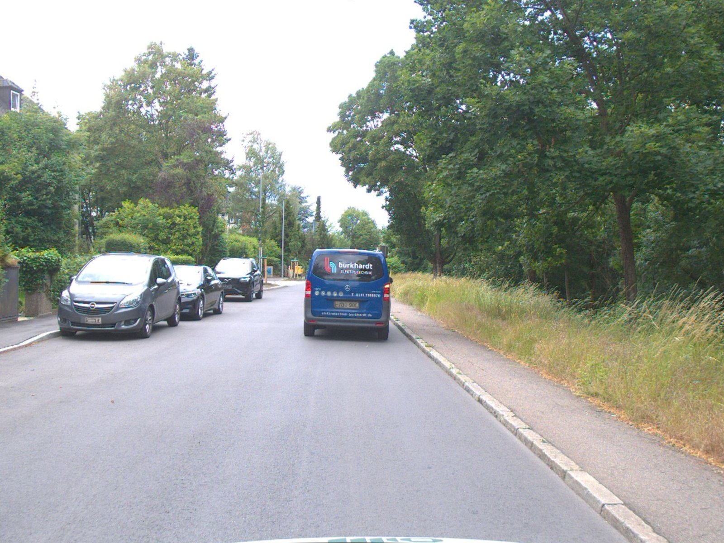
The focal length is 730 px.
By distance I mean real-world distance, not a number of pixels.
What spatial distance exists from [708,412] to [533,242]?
577 inches

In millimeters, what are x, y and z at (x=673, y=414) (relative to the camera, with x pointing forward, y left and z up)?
(7097, -2990, -1310)

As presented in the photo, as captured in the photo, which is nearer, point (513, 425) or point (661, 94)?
point (513, 425)

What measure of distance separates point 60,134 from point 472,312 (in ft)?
51.7

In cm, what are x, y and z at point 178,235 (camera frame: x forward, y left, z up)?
(4202, 1062, 195)

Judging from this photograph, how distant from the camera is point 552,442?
20.7ft

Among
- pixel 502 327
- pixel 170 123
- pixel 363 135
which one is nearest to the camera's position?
pixel 502 327

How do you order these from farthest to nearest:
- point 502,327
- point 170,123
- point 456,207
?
point 170,123, point 456,207, point 502,327

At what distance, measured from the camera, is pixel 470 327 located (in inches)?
672

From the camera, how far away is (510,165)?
14950 millimetres

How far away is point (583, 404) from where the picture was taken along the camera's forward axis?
329 inches

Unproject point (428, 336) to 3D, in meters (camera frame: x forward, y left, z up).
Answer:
(15.71, -1.43, -1.33)

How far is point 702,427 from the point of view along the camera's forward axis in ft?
21.1

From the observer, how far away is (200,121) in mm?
45181

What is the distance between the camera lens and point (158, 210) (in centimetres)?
4136

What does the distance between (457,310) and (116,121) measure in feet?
111

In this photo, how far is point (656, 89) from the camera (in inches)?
678

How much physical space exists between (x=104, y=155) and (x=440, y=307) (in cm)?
3032

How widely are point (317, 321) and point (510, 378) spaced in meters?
5.56

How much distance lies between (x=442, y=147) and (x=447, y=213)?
2.78 meters

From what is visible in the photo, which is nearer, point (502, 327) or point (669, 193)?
point (502, 327)

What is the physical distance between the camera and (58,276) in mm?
18272

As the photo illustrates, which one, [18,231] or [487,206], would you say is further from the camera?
[18,231]
